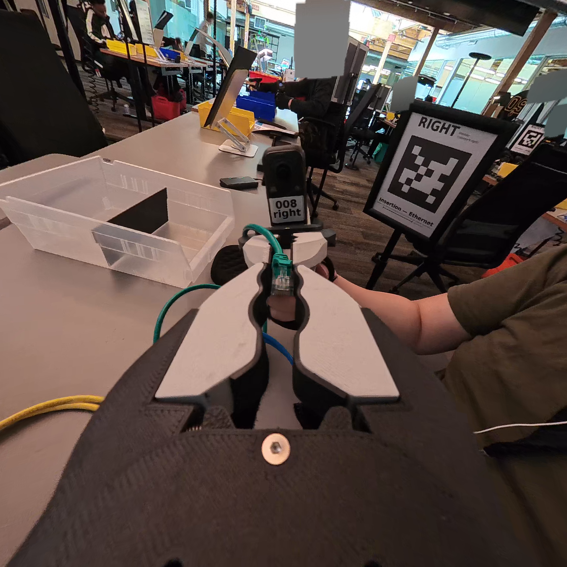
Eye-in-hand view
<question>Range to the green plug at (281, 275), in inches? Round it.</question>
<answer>6</answer>
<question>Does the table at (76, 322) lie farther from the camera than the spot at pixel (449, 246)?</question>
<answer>no</answer>
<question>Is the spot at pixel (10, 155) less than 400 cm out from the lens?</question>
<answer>yes</answer>
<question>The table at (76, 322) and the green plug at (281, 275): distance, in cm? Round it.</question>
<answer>33</answer>
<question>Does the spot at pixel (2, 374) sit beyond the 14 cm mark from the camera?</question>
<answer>yes</answer>
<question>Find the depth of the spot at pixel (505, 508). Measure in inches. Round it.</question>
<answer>9</answer>
